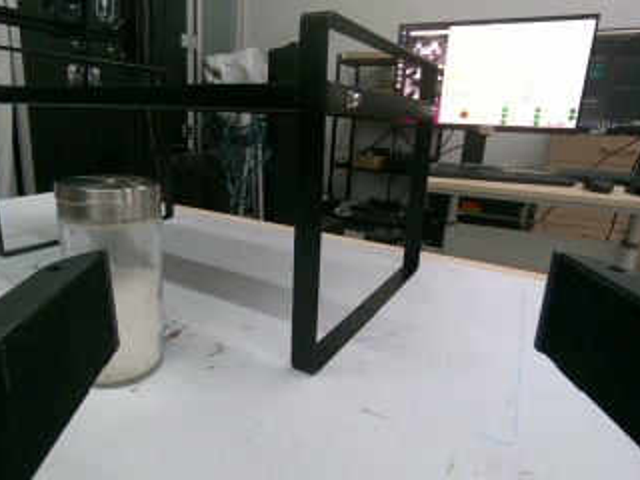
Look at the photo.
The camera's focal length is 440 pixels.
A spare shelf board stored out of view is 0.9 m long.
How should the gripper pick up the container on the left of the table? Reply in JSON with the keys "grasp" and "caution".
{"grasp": "close the jaws gently around the sides of the body and keep it upright", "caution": "avoid squeezing hard, and don't bump the black frame next to it"}
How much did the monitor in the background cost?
Can't tell from the photo.
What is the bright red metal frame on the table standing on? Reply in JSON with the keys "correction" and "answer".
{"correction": "the metal frame is black, not bright red", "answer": "it stands on a white tabletop surface"}
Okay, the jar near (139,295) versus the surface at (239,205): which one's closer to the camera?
Closer: the jar near (139,295)
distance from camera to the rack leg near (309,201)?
The rack leg near (309,201) sits about 21.1 centimetres away.
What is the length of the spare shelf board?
0.9 m
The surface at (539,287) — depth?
Its depth is about 38.7 centimetres.
